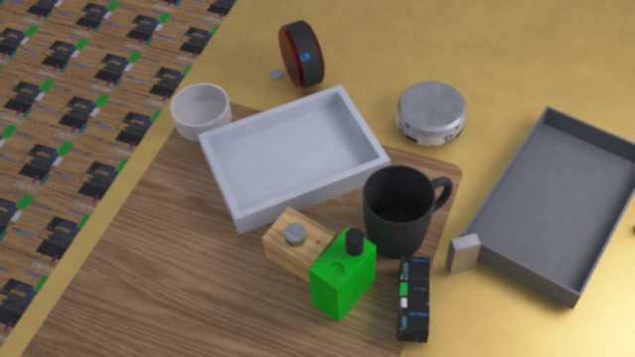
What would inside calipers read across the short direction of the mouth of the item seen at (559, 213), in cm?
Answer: 13
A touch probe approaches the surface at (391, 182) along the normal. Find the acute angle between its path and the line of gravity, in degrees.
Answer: 87
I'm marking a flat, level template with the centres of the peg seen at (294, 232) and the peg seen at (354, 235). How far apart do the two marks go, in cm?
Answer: 7
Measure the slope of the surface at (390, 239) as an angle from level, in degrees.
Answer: 86
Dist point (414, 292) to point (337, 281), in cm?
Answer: 9
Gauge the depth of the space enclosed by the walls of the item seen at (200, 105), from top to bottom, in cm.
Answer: 3
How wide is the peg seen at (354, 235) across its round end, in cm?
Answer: 2
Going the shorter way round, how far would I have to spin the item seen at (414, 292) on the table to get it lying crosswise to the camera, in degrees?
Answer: 84
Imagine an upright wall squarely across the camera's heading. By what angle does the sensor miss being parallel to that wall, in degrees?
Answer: 54
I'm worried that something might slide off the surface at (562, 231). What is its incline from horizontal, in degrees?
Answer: 0
